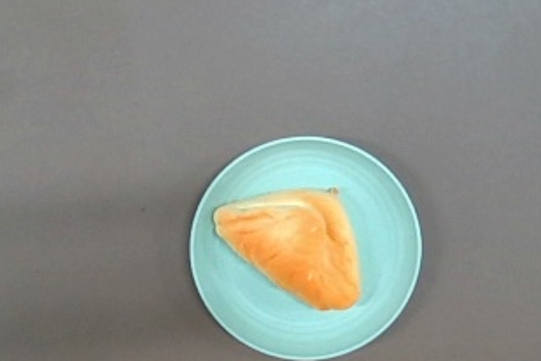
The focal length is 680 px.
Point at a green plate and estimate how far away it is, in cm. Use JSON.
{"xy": [382, 242], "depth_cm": 59.6}
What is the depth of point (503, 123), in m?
0.579
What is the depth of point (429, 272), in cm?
61.2
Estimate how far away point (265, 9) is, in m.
0.561
